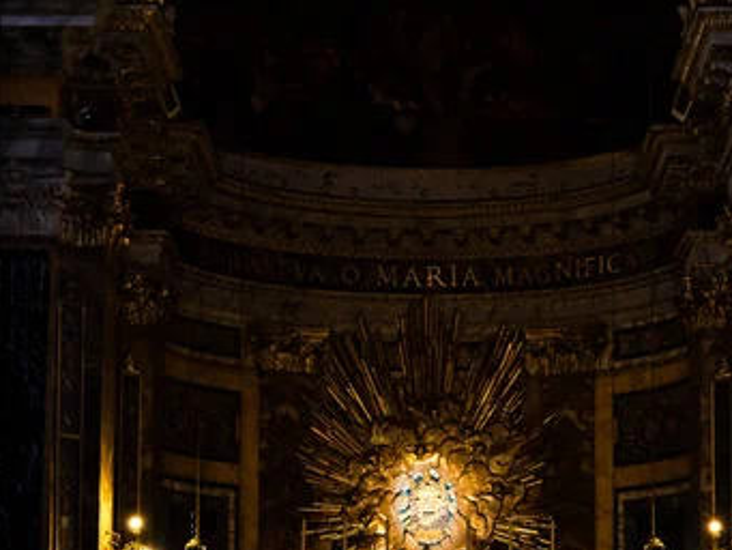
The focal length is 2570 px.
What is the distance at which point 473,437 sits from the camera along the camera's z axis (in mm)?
30518

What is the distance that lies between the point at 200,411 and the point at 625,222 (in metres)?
5.41

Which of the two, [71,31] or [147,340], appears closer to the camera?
[71,31]

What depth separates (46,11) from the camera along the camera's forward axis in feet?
76.9

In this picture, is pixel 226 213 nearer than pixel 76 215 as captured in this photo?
No

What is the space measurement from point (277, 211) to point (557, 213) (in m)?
3.33

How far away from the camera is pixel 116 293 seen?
25994 mm

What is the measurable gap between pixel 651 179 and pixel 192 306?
5.46 m

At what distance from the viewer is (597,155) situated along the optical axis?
30.6 metres

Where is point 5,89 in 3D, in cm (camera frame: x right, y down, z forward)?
(-332, -171, 2379)

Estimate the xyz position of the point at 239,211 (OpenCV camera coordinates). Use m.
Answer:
(-1.48, -0.74, 30.06)

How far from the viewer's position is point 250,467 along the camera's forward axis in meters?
30.4

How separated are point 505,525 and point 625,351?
251 centimetres

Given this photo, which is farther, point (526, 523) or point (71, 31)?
point (526, 523)

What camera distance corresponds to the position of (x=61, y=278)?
23894mm

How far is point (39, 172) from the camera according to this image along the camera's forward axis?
23.6m

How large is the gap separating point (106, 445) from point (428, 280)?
295 inches

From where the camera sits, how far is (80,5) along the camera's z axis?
23.4m

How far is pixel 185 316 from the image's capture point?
29.5 meters

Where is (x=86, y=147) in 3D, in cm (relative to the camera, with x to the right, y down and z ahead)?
(-260, -119, 2401)

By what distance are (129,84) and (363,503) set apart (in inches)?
292
